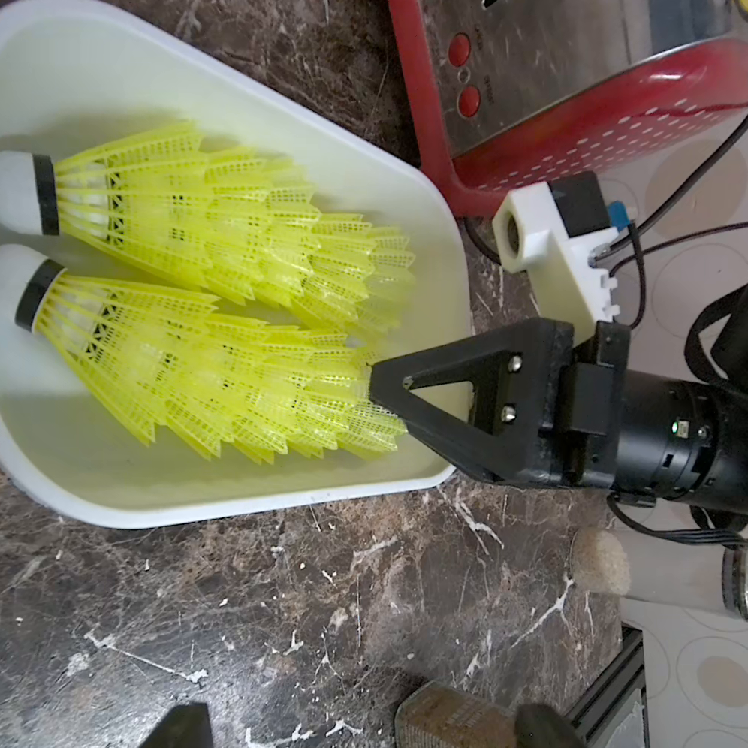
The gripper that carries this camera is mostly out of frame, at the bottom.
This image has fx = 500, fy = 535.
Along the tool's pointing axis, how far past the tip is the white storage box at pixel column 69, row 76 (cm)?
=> 15.0 cm
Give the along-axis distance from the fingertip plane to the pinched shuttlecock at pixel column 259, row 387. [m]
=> 0.146 m
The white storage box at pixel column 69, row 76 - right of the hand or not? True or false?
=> false
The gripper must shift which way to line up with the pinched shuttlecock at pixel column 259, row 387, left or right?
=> left
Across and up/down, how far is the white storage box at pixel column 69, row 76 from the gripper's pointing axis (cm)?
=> 10.2 cm to the left / 11.5 cm up
